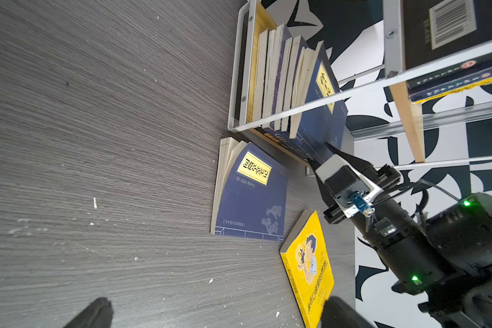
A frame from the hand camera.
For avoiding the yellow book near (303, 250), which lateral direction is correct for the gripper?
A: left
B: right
A
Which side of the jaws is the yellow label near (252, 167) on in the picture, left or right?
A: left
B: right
B
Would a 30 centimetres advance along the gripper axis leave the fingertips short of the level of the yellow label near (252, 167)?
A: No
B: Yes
A
